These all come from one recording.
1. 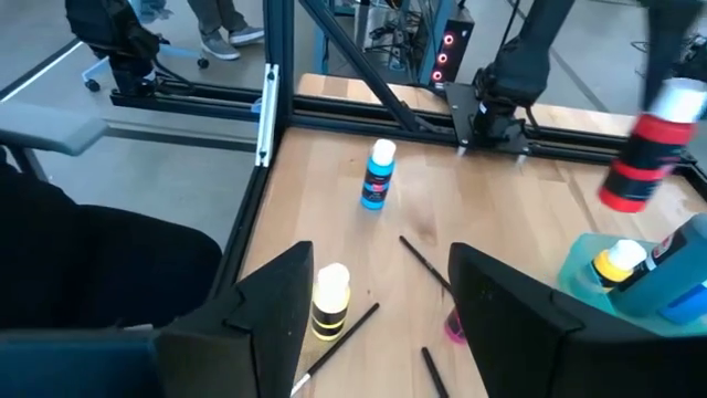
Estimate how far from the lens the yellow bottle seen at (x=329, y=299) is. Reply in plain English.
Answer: Measured from the camera, the yellow bottle seen at (x=329, y=299) is 30.9 centimeters away.
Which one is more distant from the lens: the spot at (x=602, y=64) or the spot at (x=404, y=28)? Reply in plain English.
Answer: Out of the spot at (x=602, y=64) and the spot at (x=404, y=28), the one further from the camera is the spot at (x=602, y=64).
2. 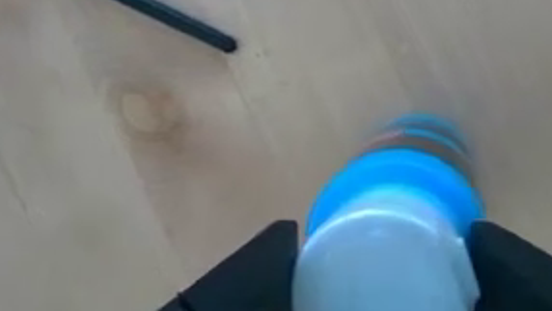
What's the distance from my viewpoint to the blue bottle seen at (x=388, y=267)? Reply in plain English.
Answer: The z-distance from the camera to the blue bottle seen at (x=388, y=267) is 8.7 centimeters.
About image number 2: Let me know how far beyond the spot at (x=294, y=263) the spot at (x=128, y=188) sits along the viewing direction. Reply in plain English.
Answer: From the camera, the spot at (x=128, y=188) is more distant than the spot at (x=294, y=263) by 11.8 centimeters.
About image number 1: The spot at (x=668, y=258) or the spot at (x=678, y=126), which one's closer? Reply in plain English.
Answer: For the spot at (x=678, y=126) versus the spot at (x=668, y=258), closer to the camera is the spot at (x=678, y=126).
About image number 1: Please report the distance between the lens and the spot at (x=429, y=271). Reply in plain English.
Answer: The distance between the lens and the spot at (x=429, y=271) is 43.9 centimeters.
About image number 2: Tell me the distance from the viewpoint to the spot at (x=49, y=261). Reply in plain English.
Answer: The spot at (x=49, y=261) has a depth from the camera of 22.7 centimeters.
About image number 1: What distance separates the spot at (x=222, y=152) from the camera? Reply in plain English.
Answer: From where the picture was taken, the spot at (x=222, y=152) is about 182.1 centimeters away.
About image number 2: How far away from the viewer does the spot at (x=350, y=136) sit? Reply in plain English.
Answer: The camera depth at the spot at (x=350, y=136) is 18.3 centimeters.
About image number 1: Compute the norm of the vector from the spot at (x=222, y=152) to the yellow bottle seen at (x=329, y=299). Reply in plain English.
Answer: The distance of the spot at (x=222, y=152) from the yellow bottle seen at (x=329, y=299) is about 167.1 centimeters.
